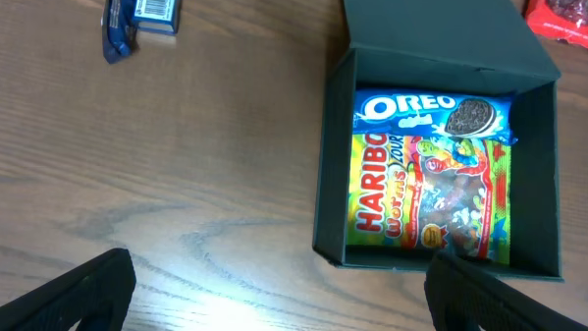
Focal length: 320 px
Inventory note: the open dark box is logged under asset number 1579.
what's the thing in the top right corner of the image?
a red packet, partly cut off

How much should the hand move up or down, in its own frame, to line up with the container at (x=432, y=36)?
Offset is 4.1 cm up.

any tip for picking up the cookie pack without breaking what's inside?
grip it gently, don't squeeze

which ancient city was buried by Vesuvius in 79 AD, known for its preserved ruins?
Pompeii

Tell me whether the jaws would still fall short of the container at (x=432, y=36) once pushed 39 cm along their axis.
no

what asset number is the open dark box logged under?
The open dark box is logged under asset number 1579.

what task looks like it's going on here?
packing snacks into a box

